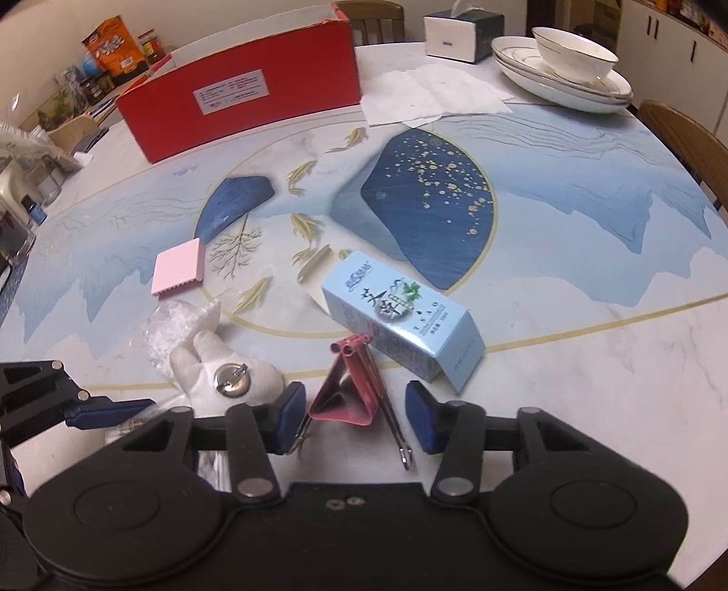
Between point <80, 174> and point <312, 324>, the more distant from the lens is point <80, 174>.
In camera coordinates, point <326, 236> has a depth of 0.24 m.
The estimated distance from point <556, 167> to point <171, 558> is 0.34 m.
